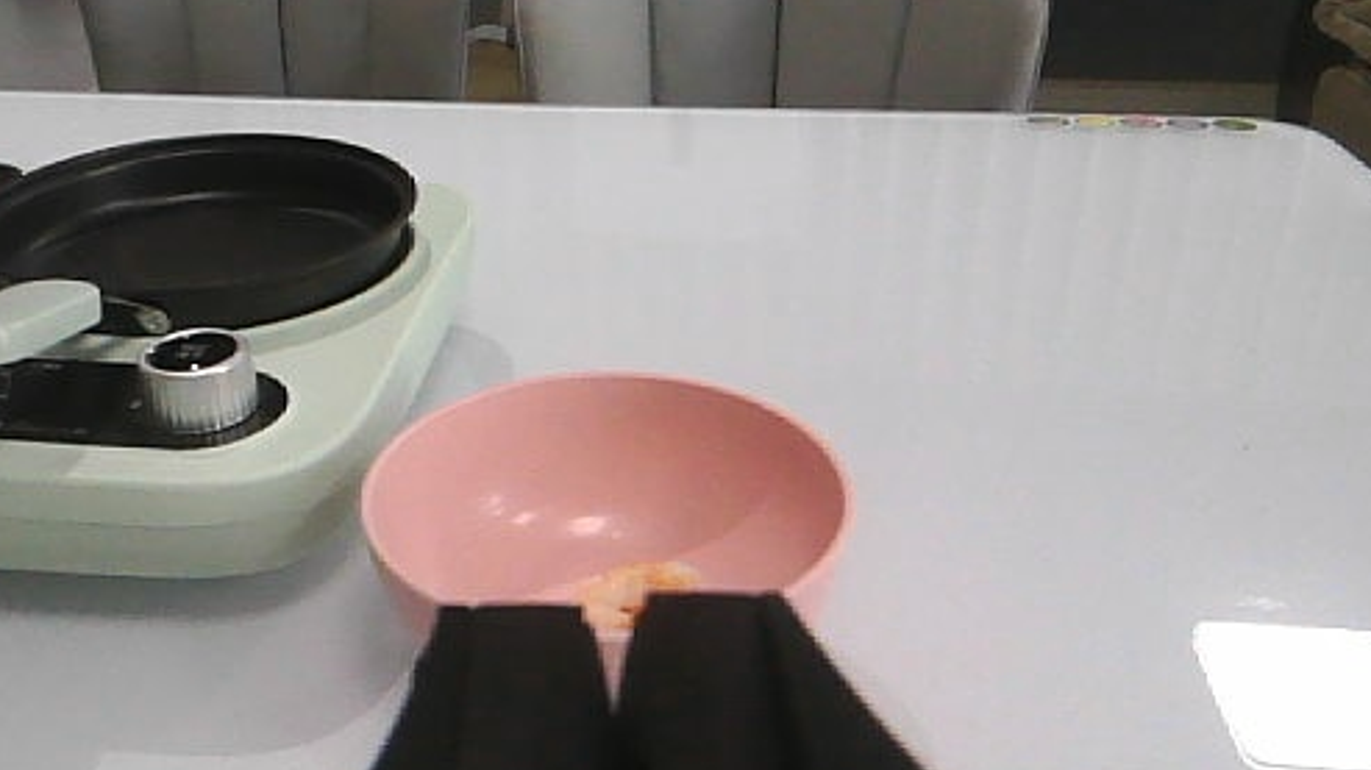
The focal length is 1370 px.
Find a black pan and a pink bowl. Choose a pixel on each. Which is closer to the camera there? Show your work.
Black pan: at (209, 229), depth ≈ 55.6 cm
Pink bowl: at (529, 487), depth ≈ 42.0 cm
Compare the depths: 42.0 < 55.6
Closer: pink bowl
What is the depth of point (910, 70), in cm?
126.2
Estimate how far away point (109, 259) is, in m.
0.526
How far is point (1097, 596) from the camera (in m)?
0.423
